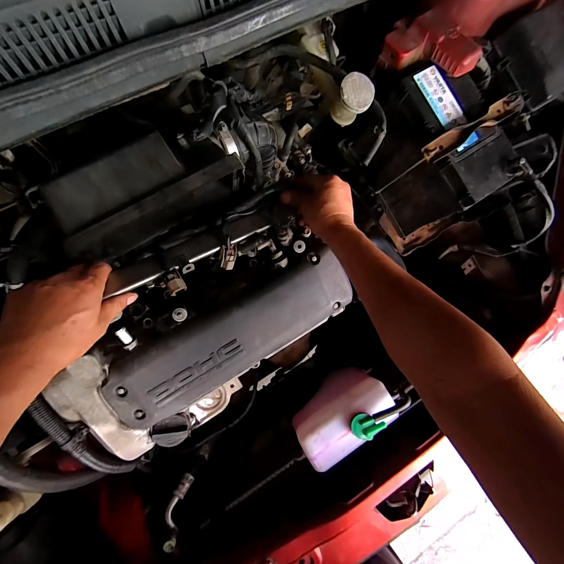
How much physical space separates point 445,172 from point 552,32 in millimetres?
284

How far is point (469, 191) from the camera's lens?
1.483 ft

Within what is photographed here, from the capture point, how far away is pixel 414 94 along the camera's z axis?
44.0cm

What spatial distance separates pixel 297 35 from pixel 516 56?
1.222 feet

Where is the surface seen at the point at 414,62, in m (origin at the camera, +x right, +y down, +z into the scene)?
(0.213, -0.353, 0.457)

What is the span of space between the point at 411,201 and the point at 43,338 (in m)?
0.61

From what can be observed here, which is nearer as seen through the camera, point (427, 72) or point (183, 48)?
point (183, 48)

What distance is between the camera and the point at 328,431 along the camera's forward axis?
475 millimetres

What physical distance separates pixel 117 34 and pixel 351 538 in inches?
28.63

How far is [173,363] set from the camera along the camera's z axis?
16.15 inches

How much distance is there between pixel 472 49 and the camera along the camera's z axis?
1.343ft

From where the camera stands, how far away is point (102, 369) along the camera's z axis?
39.9cm

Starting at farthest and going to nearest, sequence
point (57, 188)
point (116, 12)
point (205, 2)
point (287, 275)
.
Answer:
point (287, 275) > point (57, 188) > point (205, 2) > point (116, 12)

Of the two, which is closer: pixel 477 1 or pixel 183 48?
pixel 183 48

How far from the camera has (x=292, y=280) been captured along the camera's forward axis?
444 mm

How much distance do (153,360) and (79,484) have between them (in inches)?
10.00

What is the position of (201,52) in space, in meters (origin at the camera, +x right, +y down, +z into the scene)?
(-0.080, -0.226, 0.279)

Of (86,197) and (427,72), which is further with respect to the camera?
(427,72)

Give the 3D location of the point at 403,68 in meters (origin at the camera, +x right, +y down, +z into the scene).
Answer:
(0.191, -0.336, 0.447)

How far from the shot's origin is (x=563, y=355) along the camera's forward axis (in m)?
1.54

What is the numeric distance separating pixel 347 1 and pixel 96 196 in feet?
1.18

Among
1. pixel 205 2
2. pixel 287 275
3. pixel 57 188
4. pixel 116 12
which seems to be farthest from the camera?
pixel 287 275

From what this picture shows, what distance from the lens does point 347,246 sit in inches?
14.50
